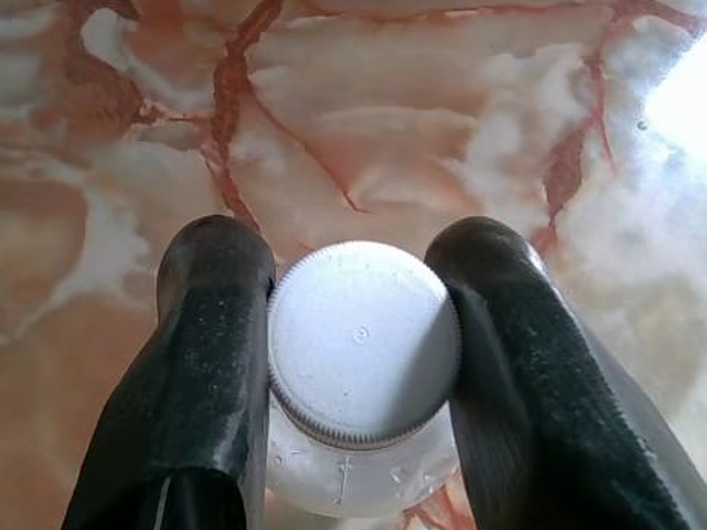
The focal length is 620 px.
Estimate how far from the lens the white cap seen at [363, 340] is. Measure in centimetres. ~8.5 cm
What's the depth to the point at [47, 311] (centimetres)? ~22.2 cm
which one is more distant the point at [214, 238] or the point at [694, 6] the point at [694, 6]
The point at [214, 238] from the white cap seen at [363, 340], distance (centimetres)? ~2.9 cm
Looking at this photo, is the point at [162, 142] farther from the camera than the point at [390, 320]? yep
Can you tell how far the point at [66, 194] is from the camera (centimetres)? ~23.6 cm
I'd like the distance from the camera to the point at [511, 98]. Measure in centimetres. ~25.5 cm
